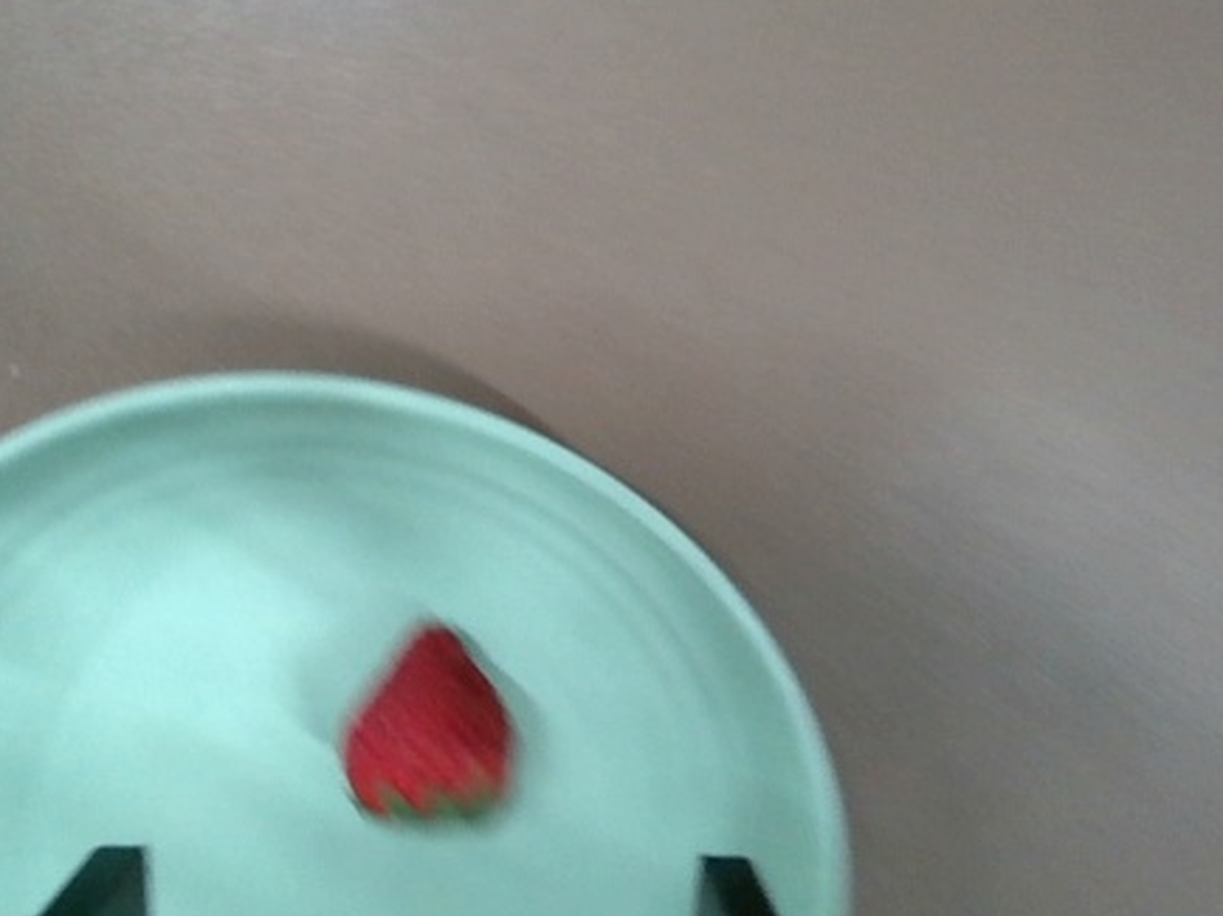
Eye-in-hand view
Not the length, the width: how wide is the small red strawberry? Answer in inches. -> Looks like 1.1 in.
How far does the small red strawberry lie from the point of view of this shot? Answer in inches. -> It's 7.5 in away.
